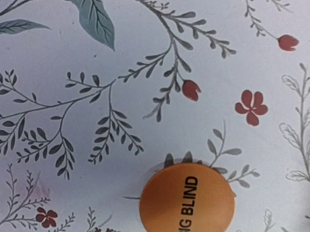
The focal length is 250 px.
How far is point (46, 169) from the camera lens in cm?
12.8

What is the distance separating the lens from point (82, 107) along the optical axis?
124 mm

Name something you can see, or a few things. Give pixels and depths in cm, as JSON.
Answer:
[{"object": "orange button", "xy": [186, 204], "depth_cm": 11.7}]

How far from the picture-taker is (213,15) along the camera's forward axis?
0.380 ft

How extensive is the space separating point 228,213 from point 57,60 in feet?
0.386

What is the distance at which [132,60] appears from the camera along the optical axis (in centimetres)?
12.0

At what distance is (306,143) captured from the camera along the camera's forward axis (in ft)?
0.380

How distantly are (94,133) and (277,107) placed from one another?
93mm

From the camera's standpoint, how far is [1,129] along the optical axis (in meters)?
0.129

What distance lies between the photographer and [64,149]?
12.6 centimetres

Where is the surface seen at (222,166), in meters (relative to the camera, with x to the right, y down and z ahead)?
(0.033, 0.025, 0.120)

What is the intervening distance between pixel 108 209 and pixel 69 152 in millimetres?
36

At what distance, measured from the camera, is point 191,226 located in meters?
0.118

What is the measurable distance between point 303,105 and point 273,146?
2.7cm

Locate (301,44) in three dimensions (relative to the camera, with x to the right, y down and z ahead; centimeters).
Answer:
(7.6, -3.7, 11.3)
